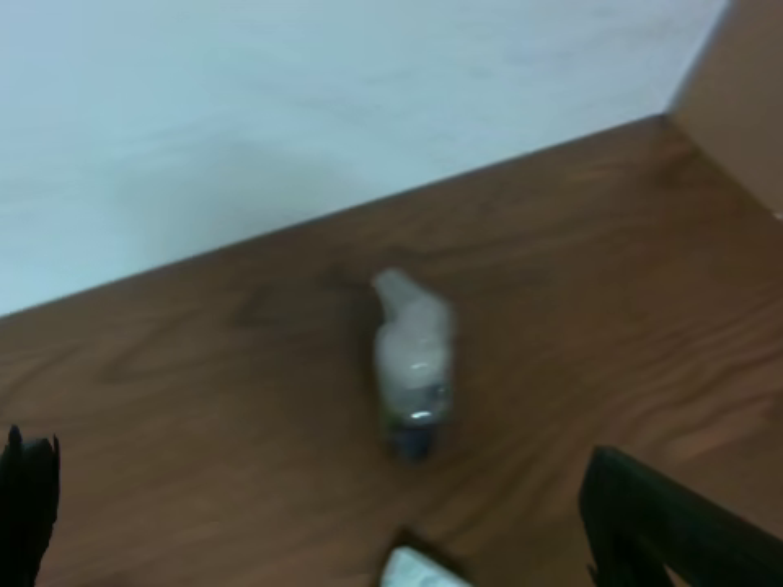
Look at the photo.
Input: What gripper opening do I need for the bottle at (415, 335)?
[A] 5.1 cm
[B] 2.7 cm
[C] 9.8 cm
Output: A
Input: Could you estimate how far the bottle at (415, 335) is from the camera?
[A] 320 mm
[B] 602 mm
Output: A
